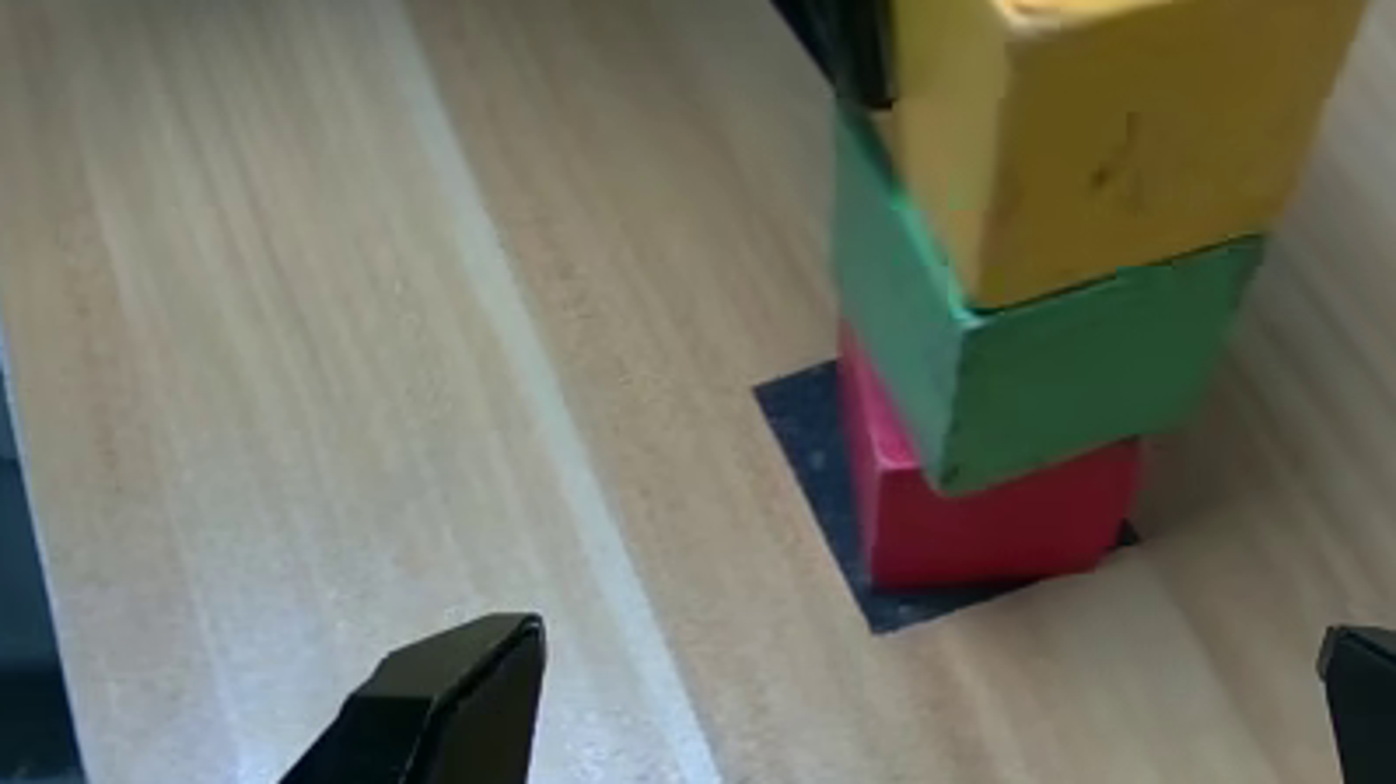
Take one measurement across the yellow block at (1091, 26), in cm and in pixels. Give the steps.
Physical size ≈ 5.0 cm
Endpoints: (893, 42), (1364, 5)
Size in the image = √((1364 - 893)² + (42 - 5)²) = 472 px
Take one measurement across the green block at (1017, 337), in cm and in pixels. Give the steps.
Physical size ≈ 5.6 cm
Endpoints: (837, 283), (1202, 394)
Size in the image = √((1202 - 837)² + (394 - 283)²) = 382 px
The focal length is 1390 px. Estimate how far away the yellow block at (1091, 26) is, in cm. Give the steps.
Depth = focal length × physical size / size in the image = 1390 × 5.0 / 472 = 14.7 cm
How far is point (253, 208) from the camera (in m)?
0.274
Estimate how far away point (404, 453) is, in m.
0.249
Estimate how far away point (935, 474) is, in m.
0.194
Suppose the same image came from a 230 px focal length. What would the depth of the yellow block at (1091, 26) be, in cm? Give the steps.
Depth = focal length × physical size / size in the image = 230 × 5.0 / 472 = 2.4 cm
